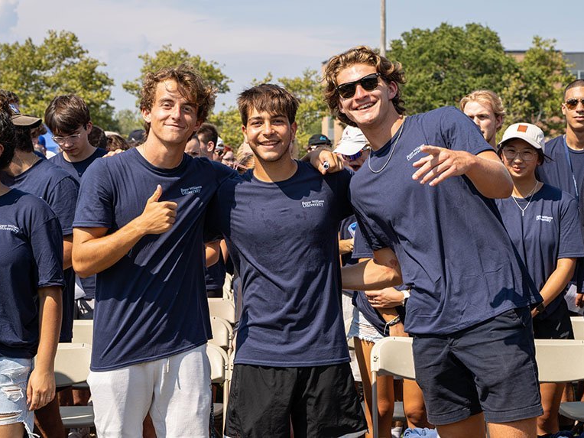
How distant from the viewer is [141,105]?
12.6ft

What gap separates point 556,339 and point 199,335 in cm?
271

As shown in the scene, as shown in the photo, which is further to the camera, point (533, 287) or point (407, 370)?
point (407, 370)

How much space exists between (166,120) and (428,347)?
5.09 feet

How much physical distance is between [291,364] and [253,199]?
769 mm

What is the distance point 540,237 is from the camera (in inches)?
205

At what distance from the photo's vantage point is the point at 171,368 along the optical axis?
3.61 metres

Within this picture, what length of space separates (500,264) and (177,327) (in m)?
1.45

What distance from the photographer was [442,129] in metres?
3.39

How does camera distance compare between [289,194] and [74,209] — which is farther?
[74,209]

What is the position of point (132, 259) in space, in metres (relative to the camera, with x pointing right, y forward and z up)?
(-0.72, 3.56, -0.18)

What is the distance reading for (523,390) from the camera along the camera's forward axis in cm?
319

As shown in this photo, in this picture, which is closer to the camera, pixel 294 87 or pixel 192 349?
pixel 192 349

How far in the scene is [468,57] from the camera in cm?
4675

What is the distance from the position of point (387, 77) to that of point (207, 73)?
2878cm

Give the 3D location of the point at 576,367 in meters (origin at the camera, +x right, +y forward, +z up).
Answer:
(1.76, 4.91, -0.91)

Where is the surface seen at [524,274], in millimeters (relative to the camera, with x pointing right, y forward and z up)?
(978, 3347, -235)

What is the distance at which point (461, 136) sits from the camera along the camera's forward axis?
3323 millimetres

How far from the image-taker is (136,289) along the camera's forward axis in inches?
140

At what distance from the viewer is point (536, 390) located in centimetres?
322

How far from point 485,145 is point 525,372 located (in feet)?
3.06

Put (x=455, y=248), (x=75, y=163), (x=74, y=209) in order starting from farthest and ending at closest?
1. (x=75, y=163)
2. (x=74, y=209)
3. (x=455, y=248)

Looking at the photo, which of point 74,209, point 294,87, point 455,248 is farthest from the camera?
point 294,87
